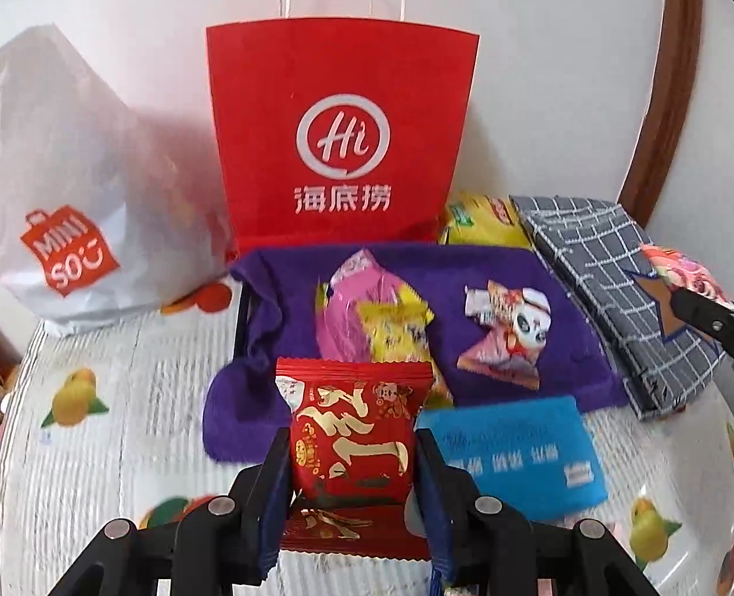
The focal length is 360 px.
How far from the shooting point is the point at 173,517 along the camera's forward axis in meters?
0.189

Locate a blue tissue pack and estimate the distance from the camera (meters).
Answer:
(522, 455), 0.189 meters

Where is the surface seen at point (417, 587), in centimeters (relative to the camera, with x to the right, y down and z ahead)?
(3.5, 18.4, 17.3)

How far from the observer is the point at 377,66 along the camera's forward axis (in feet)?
0.850

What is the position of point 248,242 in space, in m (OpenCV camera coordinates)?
(-0.123, -0.061, 0.359)

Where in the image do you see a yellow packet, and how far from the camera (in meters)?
[398, 331], 0.240 meters

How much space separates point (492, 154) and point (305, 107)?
31.1 cm

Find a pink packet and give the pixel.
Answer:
[349, 302]

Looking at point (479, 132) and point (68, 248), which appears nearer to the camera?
point (68, 248)

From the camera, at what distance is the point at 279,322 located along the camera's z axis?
0.321 meters

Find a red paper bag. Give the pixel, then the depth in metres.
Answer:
(342, 136), 0.303 metres

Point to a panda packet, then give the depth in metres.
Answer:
(514, 328), 0.268 metres

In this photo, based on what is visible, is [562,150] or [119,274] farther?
[562,150]

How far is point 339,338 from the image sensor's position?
0.286 metres

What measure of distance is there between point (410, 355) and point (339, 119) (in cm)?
21.3

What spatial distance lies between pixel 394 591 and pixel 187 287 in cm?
34.1

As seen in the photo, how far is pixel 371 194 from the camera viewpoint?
0.350m

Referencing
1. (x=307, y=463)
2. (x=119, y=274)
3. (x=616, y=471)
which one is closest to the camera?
(x=307, y=463)

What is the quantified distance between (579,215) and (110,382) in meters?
0.628

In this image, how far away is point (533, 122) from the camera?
1.474ft

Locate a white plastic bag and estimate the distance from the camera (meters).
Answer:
(64, 206), 0.210 meters

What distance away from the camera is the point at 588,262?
0.420 metres

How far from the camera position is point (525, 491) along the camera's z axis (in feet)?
0.569
